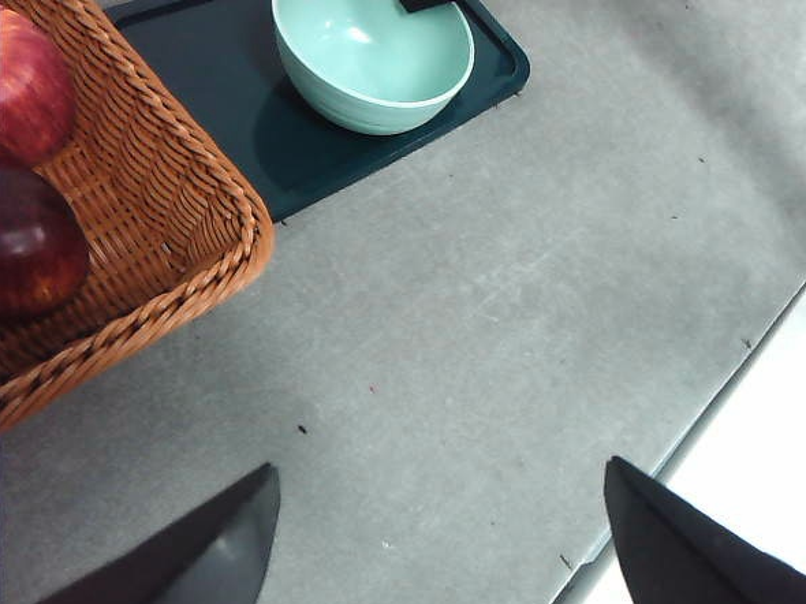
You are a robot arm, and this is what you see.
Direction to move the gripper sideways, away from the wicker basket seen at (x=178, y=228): right.
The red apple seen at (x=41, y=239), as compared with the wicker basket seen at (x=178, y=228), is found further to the left in the image.
